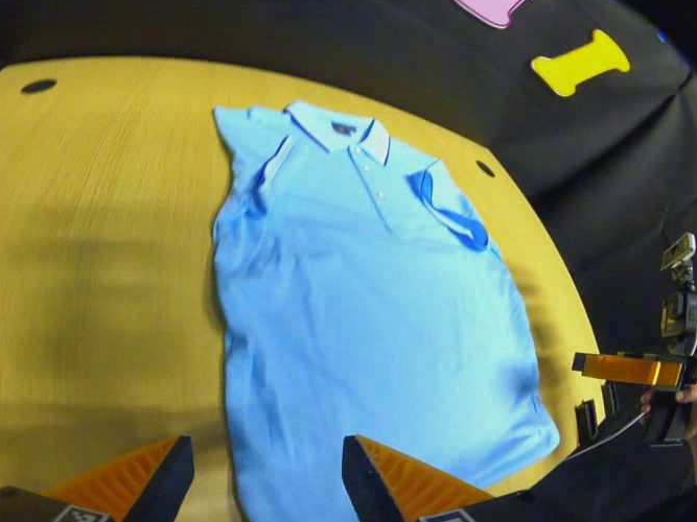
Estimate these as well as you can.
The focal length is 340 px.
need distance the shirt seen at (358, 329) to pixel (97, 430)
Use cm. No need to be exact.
20 cm
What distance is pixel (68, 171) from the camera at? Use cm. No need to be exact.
22 cm
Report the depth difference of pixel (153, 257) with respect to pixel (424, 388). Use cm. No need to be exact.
-4 cm
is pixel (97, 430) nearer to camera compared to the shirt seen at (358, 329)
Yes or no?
yes
